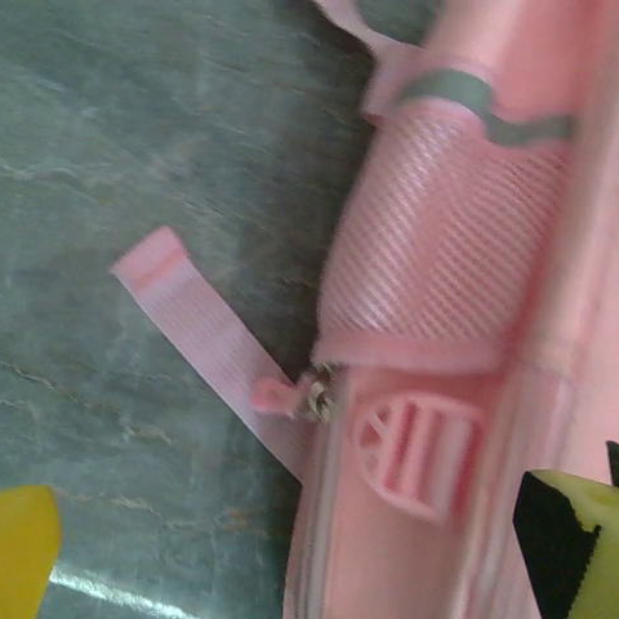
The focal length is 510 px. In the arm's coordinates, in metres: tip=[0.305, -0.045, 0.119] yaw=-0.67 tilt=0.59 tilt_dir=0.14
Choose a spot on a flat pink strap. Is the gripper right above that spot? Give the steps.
Flat pink strap: pixel (195, 323)
Going straight down, the gripper lands at: (168, 393)
Gap right in the picture ≈ 0.011 m
Gap up in the picture ≈ 0.026 m
Picture right, in the arm's axes = (cos(yaw), sin(yaw)) = (cos(-0.67), sin(-0.67)) = (0.784, -0.621)
Picture up, in the arm's axes = (-sin(yaw), cos(yaw)) = (0.621, 0.784)
Move = gap right * picture right + gap up * picture up = 0.011 * (0.784, -0.621) + 0.026 * (0.621, 0.784) = (0.025, 0.014) m
Goal = tip + move = (0.305, -0.045) + (0.025, 0.014) = (0.330, -0.031) m
Length of the move = sqrt(0.025^2 + 0.014^2) = 0.029 m
Lined up (within 0.02 m)? 0.029 >= 0.02, so no
